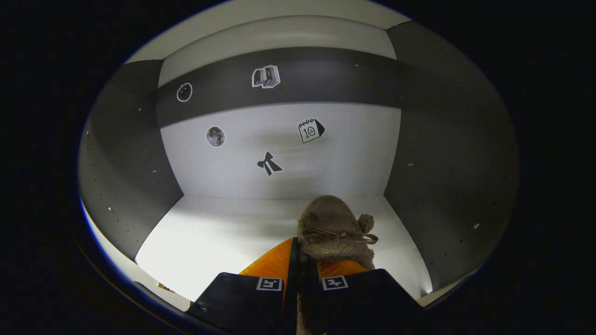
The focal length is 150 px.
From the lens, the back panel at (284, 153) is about 0.259 meters away.
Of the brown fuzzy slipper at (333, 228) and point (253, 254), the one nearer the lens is the brown fuzzy slipper at (333, 228).
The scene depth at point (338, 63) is 0.173 meters.
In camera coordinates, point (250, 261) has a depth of 0.170 meters.
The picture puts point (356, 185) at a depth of 0.290 meters.
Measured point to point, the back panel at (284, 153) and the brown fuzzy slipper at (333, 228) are 0.176 meters apart.
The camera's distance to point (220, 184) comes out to 0.297 meters.
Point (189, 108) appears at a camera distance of 0.207 meters.
